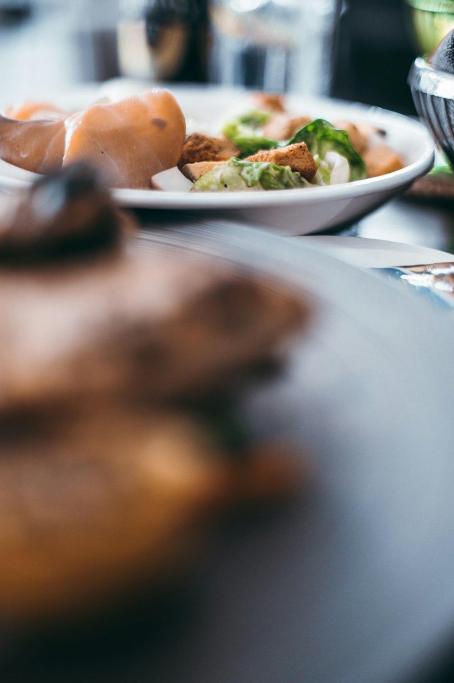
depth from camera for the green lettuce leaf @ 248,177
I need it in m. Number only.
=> 0.452
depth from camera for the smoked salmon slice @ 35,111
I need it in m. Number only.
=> 0.548
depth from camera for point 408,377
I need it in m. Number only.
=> 0.261
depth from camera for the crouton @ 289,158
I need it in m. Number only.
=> 0.458
